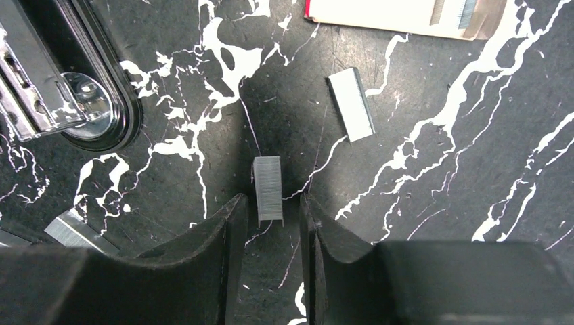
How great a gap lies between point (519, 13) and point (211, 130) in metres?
0.143

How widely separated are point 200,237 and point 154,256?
1.9 cm

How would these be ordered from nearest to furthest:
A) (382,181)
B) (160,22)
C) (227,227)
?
(227,227) < (160,22) < (382,181)

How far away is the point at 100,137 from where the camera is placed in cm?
13.2

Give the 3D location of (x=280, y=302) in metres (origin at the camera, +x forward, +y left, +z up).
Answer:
(0.176, 0.004, -0.082)

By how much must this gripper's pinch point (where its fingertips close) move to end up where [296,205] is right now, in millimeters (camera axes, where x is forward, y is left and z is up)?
(4, -13, -3)

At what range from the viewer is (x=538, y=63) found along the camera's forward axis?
0.423ft

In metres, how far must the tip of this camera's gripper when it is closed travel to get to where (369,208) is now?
0.051

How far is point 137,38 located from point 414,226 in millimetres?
163

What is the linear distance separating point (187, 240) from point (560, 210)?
187 millimetres

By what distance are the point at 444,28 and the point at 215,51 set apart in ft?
0.317

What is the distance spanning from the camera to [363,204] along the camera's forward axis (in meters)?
0.153

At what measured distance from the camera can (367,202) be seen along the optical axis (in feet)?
0.501

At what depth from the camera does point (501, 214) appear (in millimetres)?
155

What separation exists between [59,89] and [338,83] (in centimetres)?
11.1

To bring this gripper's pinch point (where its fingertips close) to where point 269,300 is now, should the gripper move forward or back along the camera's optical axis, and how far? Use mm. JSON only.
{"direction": "forward", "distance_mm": 26}

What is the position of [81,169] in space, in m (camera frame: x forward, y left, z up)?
(0.147, 0.104, -0.002)

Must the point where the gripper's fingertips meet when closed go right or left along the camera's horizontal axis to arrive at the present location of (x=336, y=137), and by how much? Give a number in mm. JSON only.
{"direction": "right", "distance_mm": 31}

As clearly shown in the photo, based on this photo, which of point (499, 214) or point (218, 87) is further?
point (499, 214)

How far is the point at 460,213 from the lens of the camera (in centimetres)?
15.5

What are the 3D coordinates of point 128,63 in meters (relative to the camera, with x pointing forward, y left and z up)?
(0.130, 0.071, 0.045)

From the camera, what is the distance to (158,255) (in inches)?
2.79

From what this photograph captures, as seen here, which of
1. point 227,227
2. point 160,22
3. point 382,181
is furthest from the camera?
point 382,181

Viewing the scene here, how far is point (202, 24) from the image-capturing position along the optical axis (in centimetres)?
12.4

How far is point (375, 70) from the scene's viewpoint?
130mm

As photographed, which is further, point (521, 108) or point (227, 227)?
point (521, 108)
